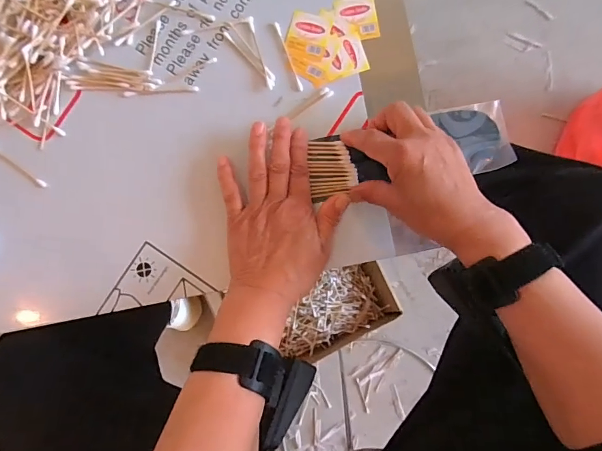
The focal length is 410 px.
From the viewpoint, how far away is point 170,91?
400 mm

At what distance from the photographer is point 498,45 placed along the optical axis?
32.95 inches

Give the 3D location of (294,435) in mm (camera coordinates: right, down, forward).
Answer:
(-12, 413, 808)

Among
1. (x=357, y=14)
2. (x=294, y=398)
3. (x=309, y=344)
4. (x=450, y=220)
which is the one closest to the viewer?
(x=450, y=220)

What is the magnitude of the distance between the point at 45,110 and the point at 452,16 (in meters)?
0.785

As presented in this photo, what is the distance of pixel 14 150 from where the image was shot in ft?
1.338

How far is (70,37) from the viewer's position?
39.8 cm

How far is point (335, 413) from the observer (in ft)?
2.651

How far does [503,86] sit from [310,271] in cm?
73.8

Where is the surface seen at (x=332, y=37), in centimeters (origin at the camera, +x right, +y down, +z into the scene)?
(3.1, -18.1, 39.2)

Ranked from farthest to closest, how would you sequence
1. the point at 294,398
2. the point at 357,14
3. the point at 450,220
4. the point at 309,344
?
the point at 309,344, the point at 357,14, the point at 294,398, the point at 450,220

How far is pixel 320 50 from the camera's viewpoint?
1.287ft

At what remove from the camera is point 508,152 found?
37.0 centimetres

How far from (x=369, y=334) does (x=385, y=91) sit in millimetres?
552

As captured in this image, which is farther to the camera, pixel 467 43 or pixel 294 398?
pixel 467 43

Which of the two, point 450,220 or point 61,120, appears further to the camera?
point 61,120

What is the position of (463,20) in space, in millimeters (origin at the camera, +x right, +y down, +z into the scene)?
(340, -429, 839)

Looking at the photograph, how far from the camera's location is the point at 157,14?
15.98 inches

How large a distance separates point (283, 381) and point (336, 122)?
23.5 centimetres

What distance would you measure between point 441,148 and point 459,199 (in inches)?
1.80

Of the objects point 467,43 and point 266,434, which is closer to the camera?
point 266,434

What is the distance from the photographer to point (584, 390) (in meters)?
0.253

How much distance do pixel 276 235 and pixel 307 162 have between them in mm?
78
